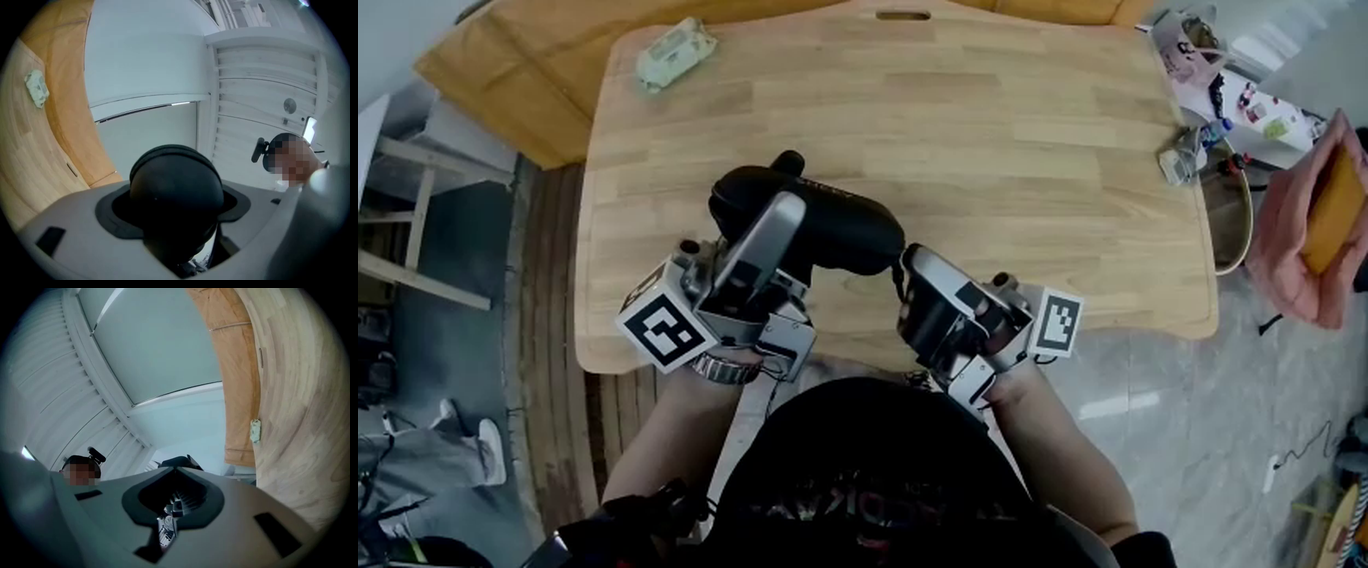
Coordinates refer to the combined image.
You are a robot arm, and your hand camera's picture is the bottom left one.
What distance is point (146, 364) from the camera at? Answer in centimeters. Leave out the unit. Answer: 84.9
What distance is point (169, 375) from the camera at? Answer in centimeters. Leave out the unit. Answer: 83.3
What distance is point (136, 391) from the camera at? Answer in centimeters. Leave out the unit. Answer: 124.6
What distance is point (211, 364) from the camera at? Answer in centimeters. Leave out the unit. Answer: 58.9
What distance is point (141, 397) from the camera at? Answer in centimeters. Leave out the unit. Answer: 128.0
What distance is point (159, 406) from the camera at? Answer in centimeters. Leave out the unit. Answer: 101.5
